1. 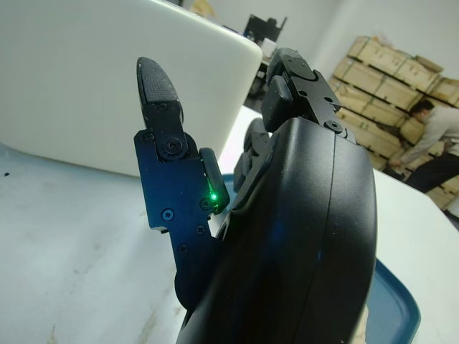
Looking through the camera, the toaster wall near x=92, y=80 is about 0.17 meters away.
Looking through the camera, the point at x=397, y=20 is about 2.74 meters away.
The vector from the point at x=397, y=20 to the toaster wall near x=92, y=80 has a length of 3.99 meters.
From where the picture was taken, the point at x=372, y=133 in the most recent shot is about 2.89 meters away.
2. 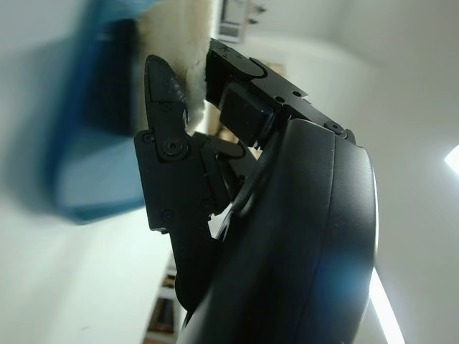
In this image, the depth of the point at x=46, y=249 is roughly 0.12 meters.
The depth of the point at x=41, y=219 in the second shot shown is 0.11 meters.
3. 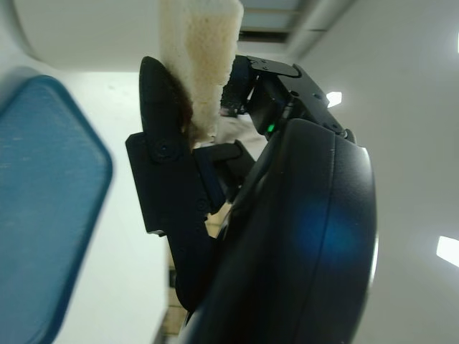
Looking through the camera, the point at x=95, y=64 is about 0.20 meters away.
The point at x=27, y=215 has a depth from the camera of 0.19 meters.
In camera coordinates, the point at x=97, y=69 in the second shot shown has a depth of 0.13 meters.
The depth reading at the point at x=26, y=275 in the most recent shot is 0.19 meters.
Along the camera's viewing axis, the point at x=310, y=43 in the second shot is 3.32 meters out.
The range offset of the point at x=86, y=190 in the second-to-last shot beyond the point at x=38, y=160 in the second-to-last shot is 0.04 meters.
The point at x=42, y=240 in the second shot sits 0.12 meters from the camera.
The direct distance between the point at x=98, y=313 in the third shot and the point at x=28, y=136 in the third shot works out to 0.28 meters.
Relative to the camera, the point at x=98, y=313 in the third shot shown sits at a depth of 0.32 meters.
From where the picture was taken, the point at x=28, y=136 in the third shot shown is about 0.19 meters away.
